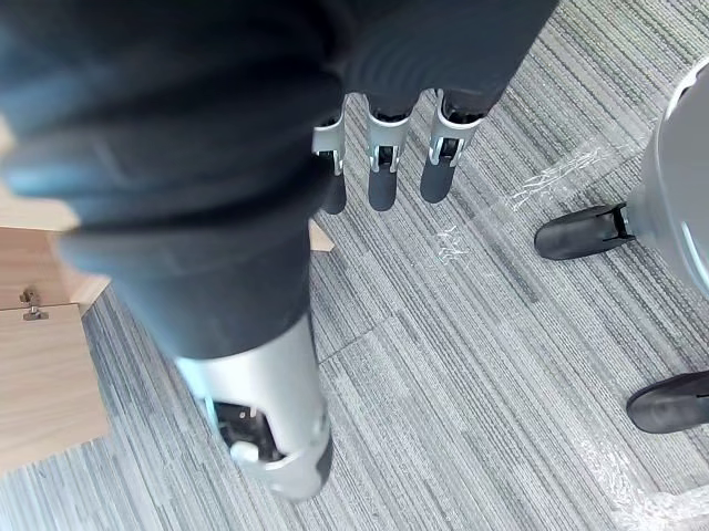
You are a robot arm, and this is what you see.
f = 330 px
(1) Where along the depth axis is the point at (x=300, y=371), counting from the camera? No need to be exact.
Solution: ~6 centimetres.
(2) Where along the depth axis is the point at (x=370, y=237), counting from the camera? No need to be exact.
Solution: ~69 centimetres.
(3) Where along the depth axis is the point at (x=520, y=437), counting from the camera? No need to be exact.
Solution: ~57 centimetres.
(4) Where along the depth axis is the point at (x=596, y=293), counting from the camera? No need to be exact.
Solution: ~52 centimetres.
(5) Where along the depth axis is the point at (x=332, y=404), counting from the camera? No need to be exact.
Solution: ~75 centimetres.
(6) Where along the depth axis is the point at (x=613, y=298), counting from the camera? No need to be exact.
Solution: ~51 centimetres.
